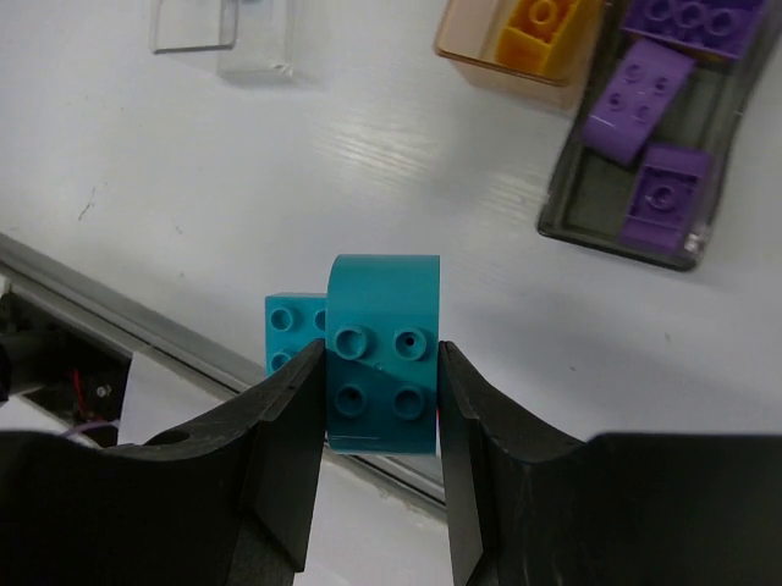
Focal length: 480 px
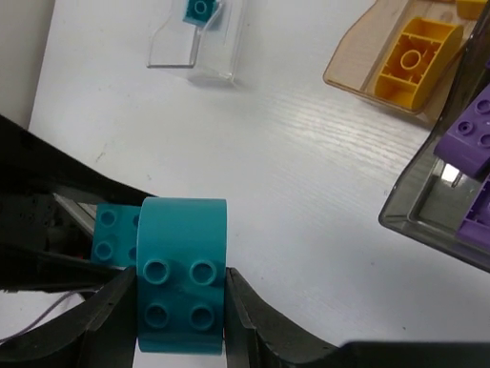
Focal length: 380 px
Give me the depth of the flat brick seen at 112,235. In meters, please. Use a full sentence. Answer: In camera coordinates, the flat brick seen at 112,235 has a depth of 0.187 meters.
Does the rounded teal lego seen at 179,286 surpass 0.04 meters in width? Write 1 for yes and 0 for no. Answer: 0
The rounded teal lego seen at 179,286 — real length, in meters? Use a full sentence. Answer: The estimate for the length of the rounded teal lego seen at 179,286 is 0.056 meters.
